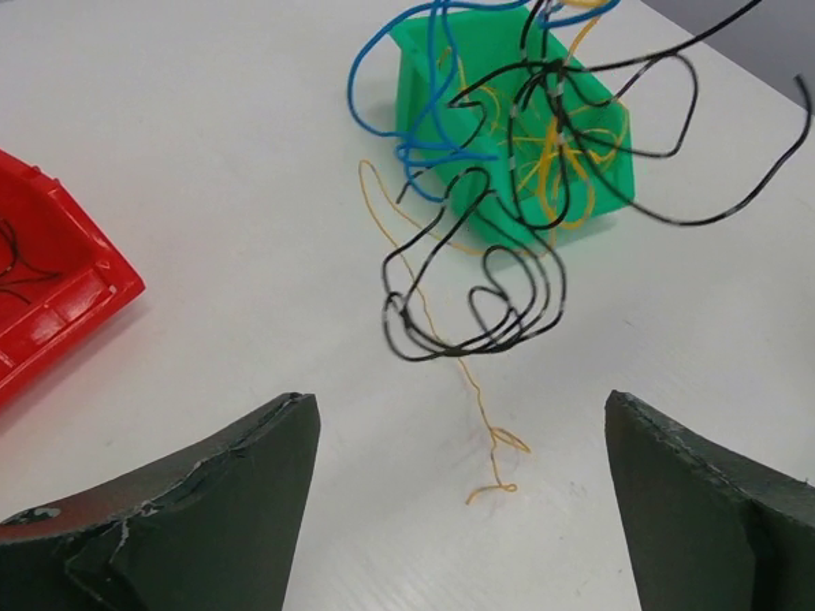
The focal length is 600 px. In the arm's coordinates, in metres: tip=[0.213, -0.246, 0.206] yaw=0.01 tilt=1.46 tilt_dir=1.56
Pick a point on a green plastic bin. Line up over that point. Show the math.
Green plastic bin: pixel (484, 30)
Where the gripper would land: (398, 568)
Error right in the picture ≈ 0.037 m
Error up in the picture ≈ 0.389 m
Picture right, in the arm's axes = (cos(yaw), sin(yaw)) = (cos(0.01), sin(0.01)) = (1.000, 0.010)
Picture up, in the arm's axes = (-sin(yaw), cos(yaw)) = (-0.010, 1.000)
Move = error right * picture right + error up * picture up = 0.037 * (1.000, 0.010) + 0.389 * (-0.010, 1.000) = (0.033, 0.389) m
Goal = tip + move = (0.213, -0.246) + (0.033, 0.389) = (0.246, 0.143) m
Distance to move = sqrt(0.033^2 + 0.389^2) = 0.390 m
Lined up already (within 0.02 m)? 0.390 >= 0.02, so no
